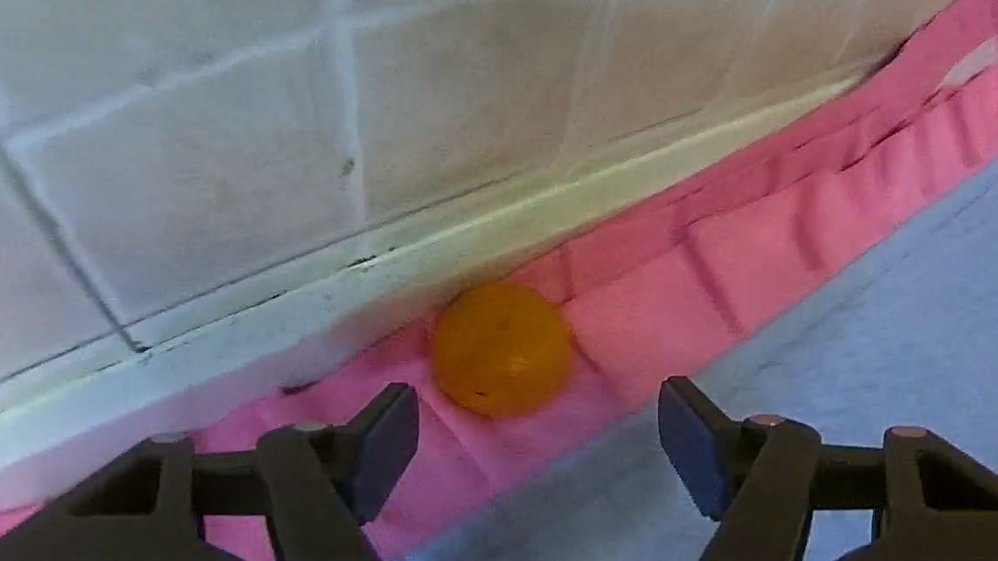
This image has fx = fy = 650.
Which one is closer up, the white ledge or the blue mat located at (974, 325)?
the white ledge

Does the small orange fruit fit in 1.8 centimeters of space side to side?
no

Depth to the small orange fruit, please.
approximately 18.6 centimeters

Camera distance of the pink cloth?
approximately 23.9 centimeters

